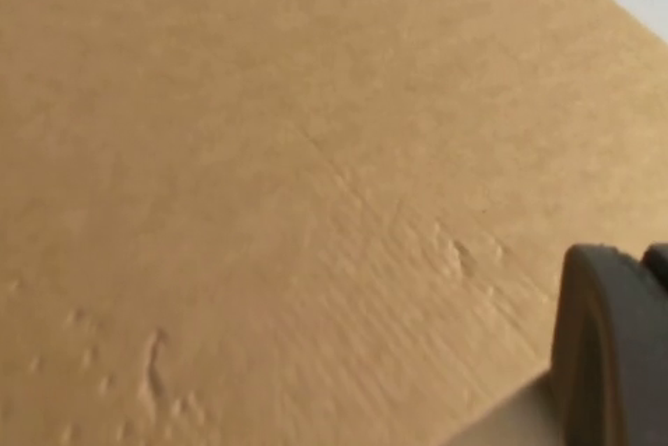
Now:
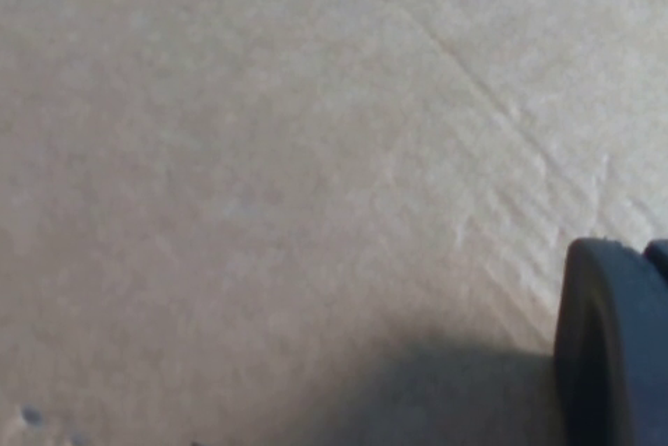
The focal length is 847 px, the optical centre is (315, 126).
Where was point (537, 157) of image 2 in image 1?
[356, 200]
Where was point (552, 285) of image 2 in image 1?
[356, 264]
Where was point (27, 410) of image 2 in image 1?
[77, 310]
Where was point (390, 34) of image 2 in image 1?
[280, 135]
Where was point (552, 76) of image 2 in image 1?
[372, 157]
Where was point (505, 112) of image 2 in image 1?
[342, 176]
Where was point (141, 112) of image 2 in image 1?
[140, 174]
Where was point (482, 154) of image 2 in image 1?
[325, 197]
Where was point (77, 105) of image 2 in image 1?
[107, 170]
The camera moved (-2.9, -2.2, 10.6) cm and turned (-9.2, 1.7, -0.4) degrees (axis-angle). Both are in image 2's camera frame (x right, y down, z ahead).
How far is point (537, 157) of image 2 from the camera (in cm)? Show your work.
Same point in image 1: (356, 200)
Lens distortion: small
Without the rotation = (356, 200) rotated by (9.2, -1.7, 0.4) degrees = (331, 64)
Parallax in x = 331 − 537 = -206 px
Pixels from centre = 331 − 315 = 16 px
Depth = (focal length × move right − pixels from centre × move ahead) / parallax = (847 × (-2.9) − 16 × 10.6) / (-206) = (-2456.3 − 169.6) / (-206) = -2625.9 / (-206) = 12.7 cm
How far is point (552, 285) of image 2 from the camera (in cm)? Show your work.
Same point in image 1: (356, 264)
Lens distortion: small
Without the rotation = (356, 264) rotated by (9.2, -1.7, 0.4) degrees = (330, 127)
Parallax in x = 330 − 552 = -222 px
Pixels from centre = 330 − 315 = 15 px
Depth = (focal length × move right − pixels from centre × move ahead) / parallax = (847 × (-2.9) − 15 × 10.6) / (-222) = (-2456.3 − 159) / (-222) = -2615.3 / (-222) = 11.8 cm
